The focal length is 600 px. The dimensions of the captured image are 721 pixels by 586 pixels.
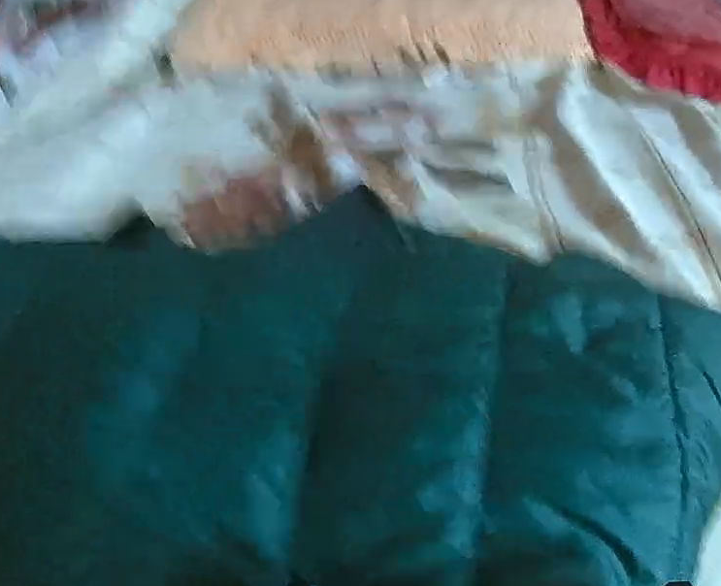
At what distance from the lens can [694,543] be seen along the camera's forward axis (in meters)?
0.13

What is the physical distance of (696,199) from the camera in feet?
1.17

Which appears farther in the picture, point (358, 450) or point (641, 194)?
point (641, 194)

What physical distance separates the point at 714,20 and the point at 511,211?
0.65 metres

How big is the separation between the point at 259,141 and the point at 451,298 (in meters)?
0.35

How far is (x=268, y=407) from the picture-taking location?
15.7 centimetres

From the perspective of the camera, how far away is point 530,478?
0.13 meters

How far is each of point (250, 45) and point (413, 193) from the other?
63.3 centimetres

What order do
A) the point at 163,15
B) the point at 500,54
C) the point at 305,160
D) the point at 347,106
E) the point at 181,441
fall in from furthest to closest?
the point at 163,15 → the point at 500,54 → the point at 347,106 → the point at 305,160 → the point at 181,441

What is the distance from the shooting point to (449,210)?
0.36 metres

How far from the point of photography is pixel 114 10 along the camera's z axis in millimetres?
954

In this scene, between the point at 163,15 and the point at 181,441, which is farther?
the point at 163,15

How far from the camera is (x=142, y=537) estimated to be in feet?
0.43

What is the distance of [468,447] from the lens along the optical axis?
13.9 cm

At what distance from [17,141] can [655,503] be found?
797 millimetres

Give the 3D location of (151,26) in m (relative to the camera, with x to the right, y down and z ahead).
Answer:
(-0.370, -0.471, 0.919)

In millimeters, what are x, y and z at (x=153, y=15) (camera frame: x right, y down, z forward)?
(-372, -497, 925)

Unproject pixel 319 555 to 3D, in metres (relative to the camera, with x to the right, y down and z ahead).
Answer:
(-0.011, 0.058, 0.126)

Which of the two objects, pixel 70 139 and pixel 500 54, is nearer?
pixel 70 139

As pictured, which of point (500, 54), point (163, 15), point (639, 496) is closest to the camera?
point (639, 496)

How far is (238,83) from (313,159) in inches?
12.09

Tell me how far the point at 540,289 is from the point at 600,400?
45 mm

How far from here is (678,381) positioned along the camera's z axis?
5.99 inches
